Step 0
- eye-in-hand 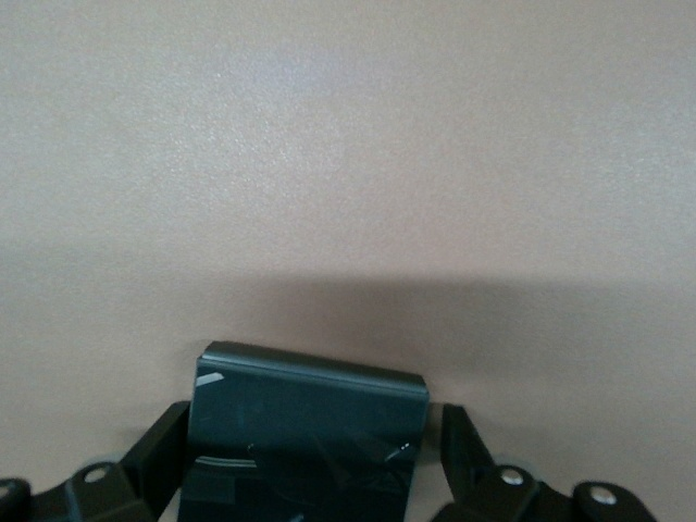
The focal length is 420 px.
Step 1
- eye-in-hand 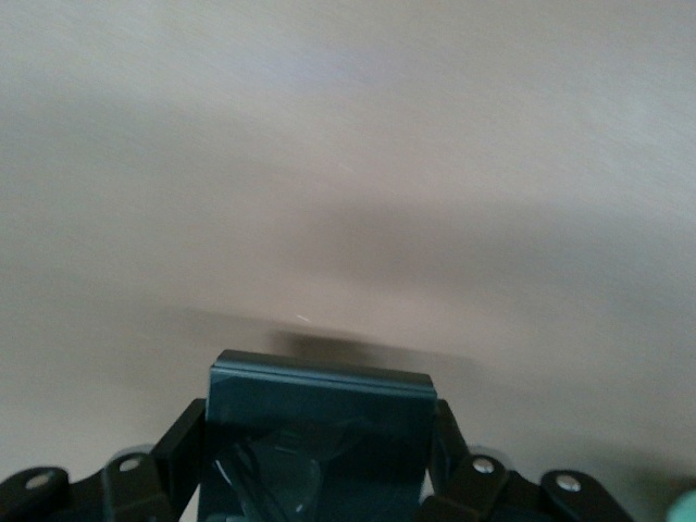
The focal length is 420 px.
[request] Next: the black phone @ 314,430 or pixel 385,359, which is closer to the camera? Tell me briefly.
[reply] The black phone @ 314,430 is closer to the camera.
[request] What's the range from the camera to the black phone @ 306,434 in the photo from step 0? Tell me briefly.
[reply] 0.128 m or so.
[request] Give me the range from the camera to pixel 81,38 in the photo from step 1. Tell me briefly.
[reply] Pixel 81,38 in the photo from step 1 sits about 0.147 m away.
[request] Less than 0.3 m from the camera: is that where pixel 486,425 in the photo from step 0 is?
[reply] Yes
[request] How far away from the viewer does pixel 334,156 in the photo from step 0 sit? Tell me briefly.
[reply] 0.137 m from the camera.
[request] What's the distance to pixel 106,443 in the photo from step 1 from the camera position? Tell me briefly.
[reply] Its depth is about 0.197 m.
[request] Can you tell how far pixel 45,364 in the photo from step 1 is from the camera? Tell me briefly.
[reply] Depth: 0.186 m.
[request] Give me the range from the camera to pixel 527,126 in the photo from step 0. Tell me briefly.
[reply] Pixel 527,126 in the photo from step 0 sits about 0.137 m away.
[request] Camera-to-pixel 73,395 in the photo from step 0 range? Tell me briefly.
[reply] It's about 0.142 m away.
